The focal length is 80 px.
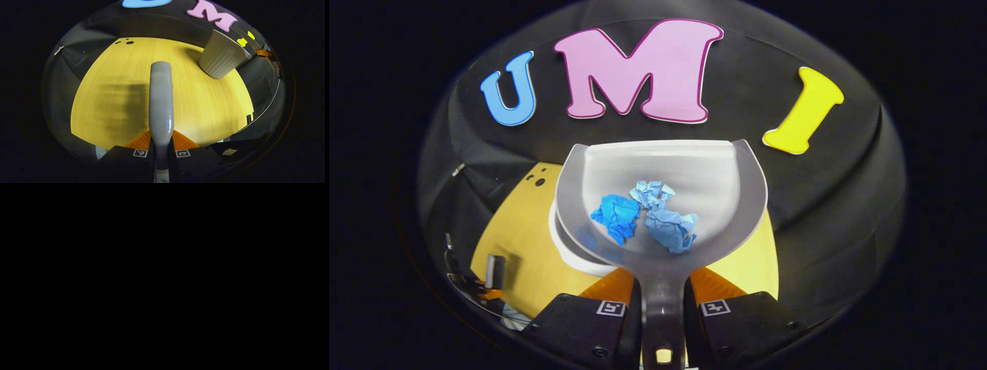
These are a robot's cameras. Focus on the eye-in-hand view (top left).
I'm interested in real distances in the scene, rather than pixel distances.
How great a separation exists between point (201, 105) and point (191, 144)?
225 mm

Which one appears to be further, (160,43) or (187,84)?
(160,43)

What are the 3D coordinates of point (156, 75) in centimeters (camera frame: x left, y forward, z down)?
(0.9, 12.8, -3.2)

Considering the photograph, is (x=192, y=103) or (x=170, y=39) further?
(x=170, y=39)

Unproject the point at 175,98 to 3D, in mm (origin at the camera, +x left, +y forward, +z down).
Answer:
(-44, 271, 23)

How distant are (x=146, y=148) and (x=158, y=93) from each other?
0.288 feet

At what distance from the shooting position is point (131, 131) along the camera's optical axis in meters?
0.19

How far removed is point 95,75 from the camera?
25.9 centimetres

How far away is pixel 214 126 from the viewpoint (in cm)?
24.0

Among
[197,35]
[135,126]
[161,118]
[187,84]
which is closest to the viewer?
[161,118]

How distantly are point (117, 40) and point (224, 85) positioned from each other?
849 mm

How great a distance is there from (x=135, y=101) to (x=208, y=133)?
287 millimetres

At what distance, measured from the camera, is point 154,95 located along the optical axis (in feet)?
0.38

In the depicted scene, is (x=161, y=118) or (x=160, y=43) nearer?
(x=161, y=118)

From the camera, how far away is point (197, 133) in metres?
0.22

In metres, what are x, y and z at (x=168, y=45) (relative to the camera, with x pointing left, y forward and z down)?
(-0.041, 0.461, -0.366)

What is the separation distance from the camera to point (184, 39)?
51.4 centimetres

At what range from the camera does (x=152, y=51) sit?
1.281 feet

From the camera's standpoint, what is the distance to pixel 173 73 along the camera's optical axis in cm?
33.0

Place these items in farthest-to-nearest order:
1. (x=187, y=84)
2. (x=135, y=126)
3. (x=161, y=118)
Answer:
(x=187, y=84)
(x=135, y=126)
(x=161, y=118)

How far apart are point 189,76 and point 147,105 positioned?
0.23 metres

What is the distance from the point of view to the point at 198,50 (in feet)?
1.67

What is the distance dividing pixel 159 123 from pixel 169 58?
37.2 centimetres
